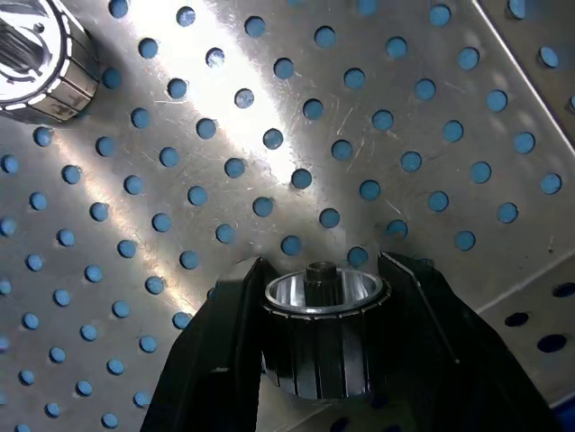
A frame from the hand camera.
Okay, pixel (113, 341) versus pixel (319, 297): which one's closer to the camera?
(A) pixel (113, 341) (B) pixel (319, 297)
B

From the camera, how far is pixel (197, 314)?
(A) 118 millimetres (B) 77 millimetres
B

What depth would a depth sensor at the camera report for pixel (392, 144)?
(A) 59 millimetres (B) 16 millimetres (C) 113 millimetres (D) 31 millimetres
C

From where this photo was taken, how far away is pixel (494, 185)?
(A) 111 millimetres (B) 166 millimetres
A

Say whether pixel (14, 368) is located less than 86 millimetres from the camera that shot this.
(A) No (B) Yes
A

Based on this photo, what's the distance between pixel (14, 368) and pixel (392, 144)?
(A) 165 millimetres (B) 252 millimetres
A

At what distance from the camera does pixel (243, 214) appear?
(A) 207 millimetres (B) 38 millimetres (C) 67 millimetres (D) 118 millimetres
D

